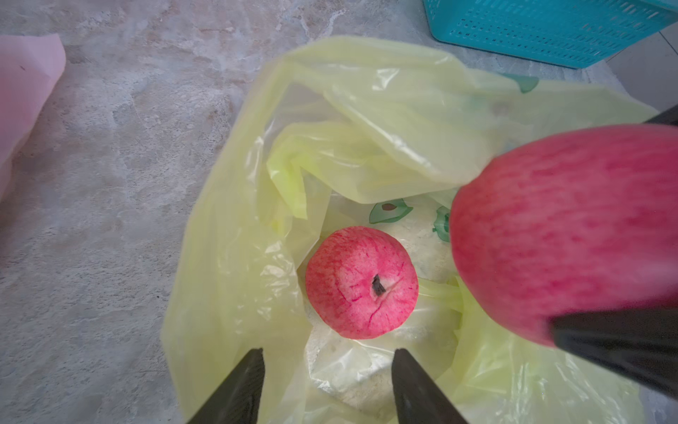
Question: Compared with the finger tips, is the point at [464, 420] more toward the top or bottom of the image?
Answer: Bottom

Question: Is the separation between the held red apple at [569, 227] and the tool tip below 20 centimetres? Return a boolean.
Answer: True

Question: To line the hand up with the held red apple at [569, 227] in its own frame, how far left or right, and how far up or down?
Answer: 8.7 centimetres right, 4.7 centimetres up

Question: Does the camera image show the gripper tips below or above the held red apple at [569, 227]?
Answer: Below

